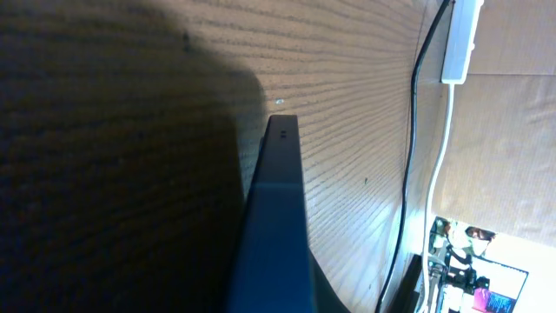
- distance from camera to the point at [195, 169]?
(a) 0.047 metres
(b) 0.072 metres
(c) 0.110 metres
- b
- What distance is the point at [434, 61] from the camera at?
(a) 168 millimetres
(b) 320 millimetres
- b
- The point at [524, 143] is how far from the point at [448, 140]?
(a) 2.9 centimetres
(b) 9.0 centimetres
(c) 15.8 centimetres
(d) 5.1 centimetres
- c
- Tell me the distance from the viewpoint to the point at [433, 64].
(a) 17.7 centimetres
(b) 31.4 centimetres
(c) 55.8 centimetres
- b
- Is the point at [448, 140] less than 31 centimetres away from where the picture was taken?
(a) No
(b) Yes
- a
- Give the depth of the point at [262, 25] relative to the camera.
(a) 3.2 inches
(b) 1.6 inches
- a
